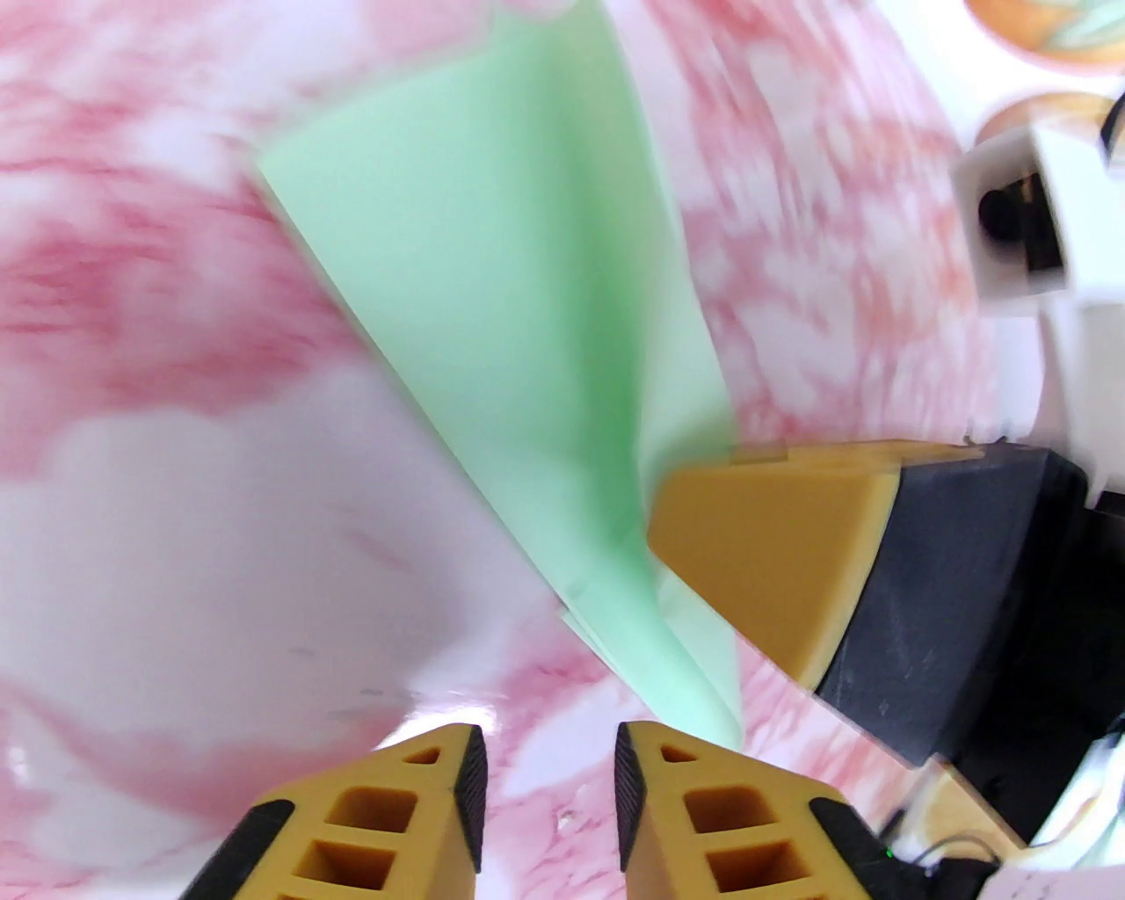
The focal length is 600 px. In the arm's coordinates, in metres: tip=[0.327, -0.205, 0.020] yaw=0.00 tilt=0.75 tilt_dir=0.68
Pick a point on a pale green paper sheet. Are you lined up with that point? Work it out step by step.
Pale green paper sheet: pixel (489, 220)
Going straight down, the gripper lands at: (461, 693)
Offset right in the image ≈ 0.005 m
Offset up in the image ≈ 0.088 m
Image right, in the arm's axes = (cos(yaw), sin(yaw)) = (cos(0.00), sin(0.00)) = (1.000, 0.000)
Image up, in the arm's axes = (-sin(yaw), cos(yaw)) = (0.000, 1.000)
Move = offset right × image right + offset up × image up = 0.005 × (1.000, 0.000) + 0.088 × (0.000, 1.000) = (0.005, 0.088) m
Target = tip + move = (0.327, -0.205) + (0.005, 0.088) = (0.332, -0.117) m
Length of the move = √(0.005² + 0.088²) = 0.088 m
Lined up (within 0.02 m)? 0.088 ≥ 0.02, so no
